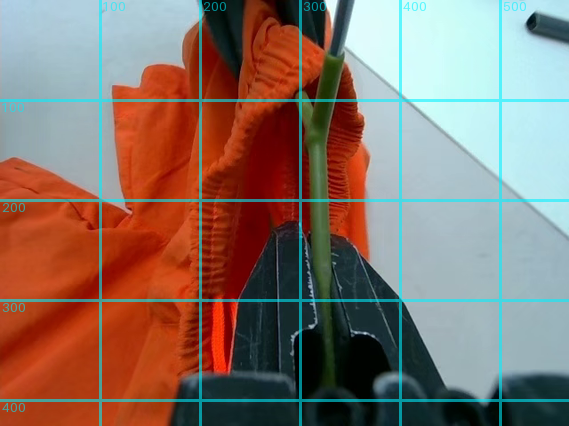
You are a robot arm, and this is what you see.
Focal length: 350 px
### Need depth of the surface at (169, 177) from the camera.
9.0 inches

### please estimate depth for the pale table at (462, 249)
10.6 inches

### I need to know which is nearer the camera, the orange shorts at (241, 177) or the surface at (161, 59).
The orange shorts at (241, 177)

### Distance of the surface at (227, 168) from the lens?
3.8 inches

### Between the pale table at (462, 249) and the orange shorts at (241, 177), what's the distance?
9.0 inches

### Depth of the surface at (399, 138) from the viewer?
12.3 inches

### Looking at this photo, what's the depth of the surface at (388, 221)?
10.5 inches

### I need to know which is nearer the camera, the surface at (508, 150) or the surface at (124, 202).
The surface at (124, 202)

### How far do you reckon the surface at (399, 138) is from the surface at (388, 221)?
3.5 inches

